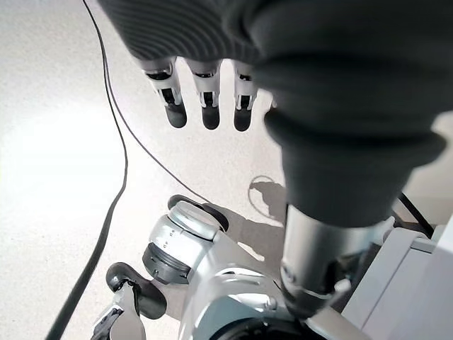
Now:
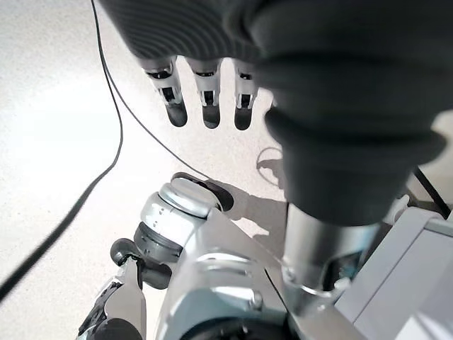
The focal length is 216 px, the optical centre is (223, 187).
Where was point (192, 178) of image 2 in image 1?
[190, 201]
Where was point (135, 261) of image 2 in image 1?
[131, 287]
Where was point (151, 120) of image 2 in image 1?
[150, 146]
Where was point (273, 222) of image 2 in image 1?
[268, 247]
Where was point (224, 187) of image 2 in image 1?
[219, 210]
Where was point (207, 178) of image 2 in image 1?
[205, 201]
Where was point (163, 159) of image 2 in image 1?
[161, 182]
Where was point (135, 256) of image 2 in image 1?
[131, 281]
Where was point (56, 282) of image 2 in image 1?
[46, 311]
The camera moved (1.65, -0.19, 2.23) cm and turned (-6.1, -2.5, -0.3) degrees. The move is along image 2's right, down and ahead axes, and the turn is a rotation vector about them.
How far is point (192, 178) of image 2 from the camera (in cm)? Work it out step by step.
Same point in image 1: (190, 201)
Lens distortion: small
With the camera's turn undone = (190, 201) rotated by (6.1, 2.5, 0.3) degrees = (200, 178)
Parallax in x = 200 - 192 = 8 px, too small to triangulate
Estimated depth: about 66.0 cm
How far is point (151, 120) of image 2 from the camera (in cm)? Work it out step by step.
Same point in image 1: (150, 146)
Lens distortion: small
With the camera's turn undone = (150, 146) rotated by (6.1, 2.5, 0.3) degrees = (159, 122)
Parallax in x = 159 - 151 = 8 px, too small to triangulate
Estimated depth: about 61.7 cm
